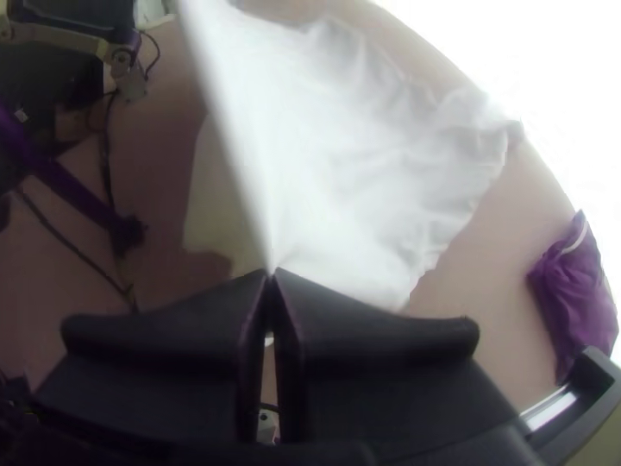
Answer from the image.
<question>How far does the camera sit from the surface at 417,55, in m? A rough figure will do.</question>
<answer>~0.54 m</answer>
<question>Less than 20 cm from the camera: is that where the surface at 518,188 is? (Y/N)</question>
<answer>N</answer>
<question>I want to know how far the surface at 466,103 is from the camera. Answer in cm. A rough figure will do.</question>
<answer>~49 cm</answer>
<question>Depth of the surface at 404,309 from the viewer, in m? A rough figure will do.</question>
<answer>~0.35 m</answer>
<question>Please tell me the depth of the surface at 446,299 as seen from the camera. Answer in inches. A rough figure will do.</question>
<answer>~14 in</answer>
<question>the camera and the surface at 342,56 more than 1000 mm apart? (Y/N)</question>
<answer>N</answer>
